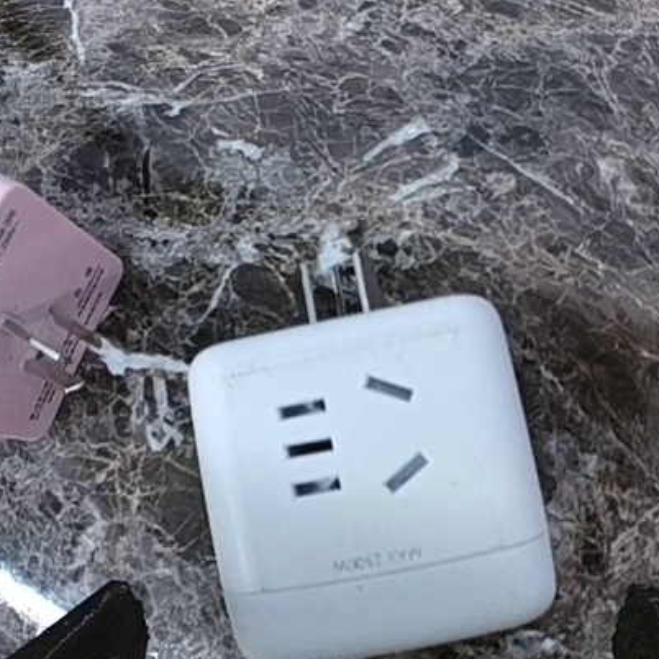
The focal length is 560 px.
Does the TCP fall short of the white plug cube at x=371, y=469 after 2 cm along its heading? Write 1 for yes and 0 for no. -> 0
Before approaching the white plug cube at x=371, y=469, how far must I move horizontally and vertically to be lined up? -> 0.2 cm to the left, 3.2 cm up
